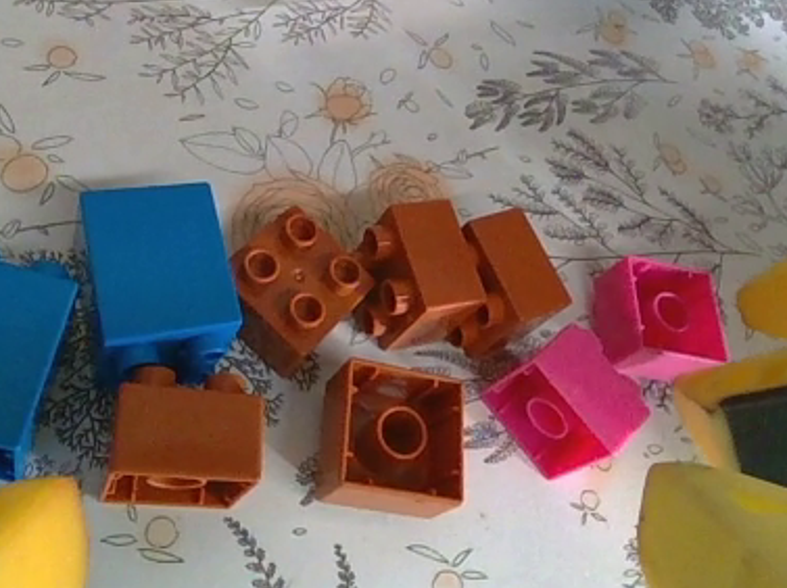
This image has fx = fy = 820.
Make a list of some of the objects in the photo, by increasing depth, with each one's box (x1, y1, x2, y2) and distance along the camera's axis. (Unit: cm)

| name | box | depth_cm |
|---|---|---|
| brown toy brick | [102, 367, 265, 509] | 17.0 |
| blue toy brick | [79, 183, 242, 388] | 18.9 |
| brown toy brick | [317, 359, 463, 517] | 20.4 |
| brown toy brick | [232, 209, 374, 375] | 21.2 |
| brown toy brick | [357, 200, 484, 348] | 21.2 |
| pink toy brick | [482, 325, 649, 480] | 21.5 |
| brown toy brick | [449, 209, 572, 359] | 22.1 |
| pink toy brick | [591, 259, 729, 382] | 24.5 |

